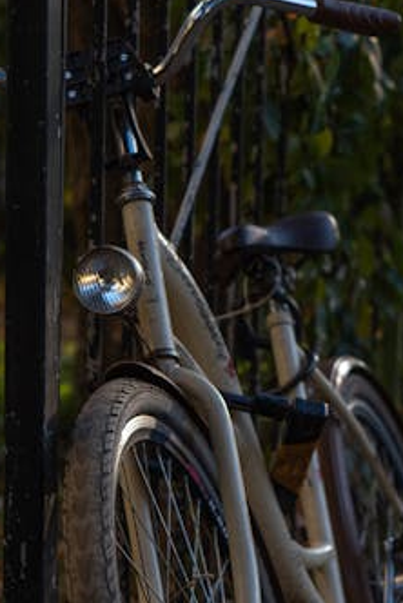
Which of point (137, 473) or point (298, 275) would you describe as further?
point (298, 275)

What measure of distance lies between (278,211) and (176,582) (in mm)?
3283

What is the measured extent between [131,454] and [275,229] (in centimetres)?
169

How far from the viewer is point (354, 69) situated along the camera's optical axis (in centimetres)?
986

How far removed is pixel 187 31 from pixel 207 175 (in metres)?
2.80

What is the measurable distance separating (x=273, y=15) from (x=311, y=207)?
56 centimetres

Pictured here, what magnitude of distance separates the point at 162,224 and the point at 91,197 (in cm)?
77

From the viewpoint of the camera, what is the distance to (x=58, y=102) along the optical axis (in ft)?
17.9

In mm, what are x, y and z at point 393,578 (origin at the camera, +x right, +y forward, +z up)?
(421, 7826, -608)

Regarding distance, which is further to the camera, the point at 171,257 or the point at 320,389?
the point at 320,389

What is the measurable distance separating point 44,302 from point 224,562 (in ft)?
2.30

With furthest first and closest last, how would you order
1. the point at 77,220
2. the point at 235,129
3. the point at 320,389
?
the point at 77,220 > the point at 235,129 > the point at 320,389

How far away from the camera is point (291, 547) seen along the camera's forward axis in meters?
6.50

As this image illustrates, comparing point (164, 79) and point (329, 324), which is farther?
point (329, 324)

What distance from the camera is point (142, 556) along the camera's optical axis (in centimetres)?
543

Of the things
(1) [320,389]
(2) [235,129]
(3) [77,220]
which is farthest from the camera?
(3) [77,220]

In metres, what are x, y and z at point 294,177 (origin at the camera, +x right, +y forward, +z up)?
(0.24, 9.34, 0.33)

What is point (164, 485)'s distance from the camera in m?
5.60

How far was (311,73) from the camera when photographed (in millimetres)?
9180

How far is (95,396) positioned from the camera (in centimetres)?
521

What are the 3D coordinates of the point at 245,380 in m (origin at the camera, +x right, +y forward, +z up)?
(0.11, 8.61, -0.19)

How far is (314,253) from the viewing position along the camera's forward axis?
7.04m

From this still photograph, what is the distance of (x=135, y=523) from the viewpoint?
5.40 metres
